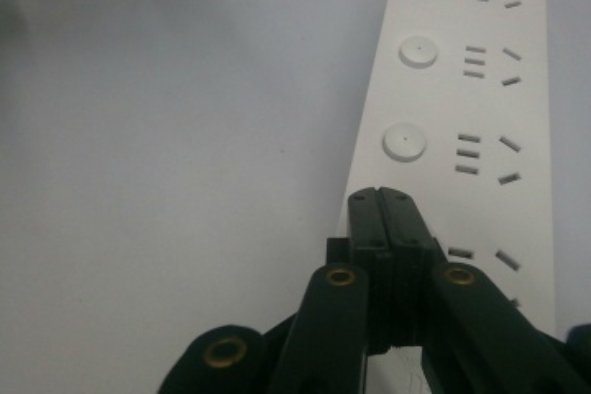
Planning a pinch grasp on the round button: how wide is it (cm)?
Roughly 1.5 centimeters.
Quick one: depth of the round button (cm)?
Roughly 12.6 centimeters.
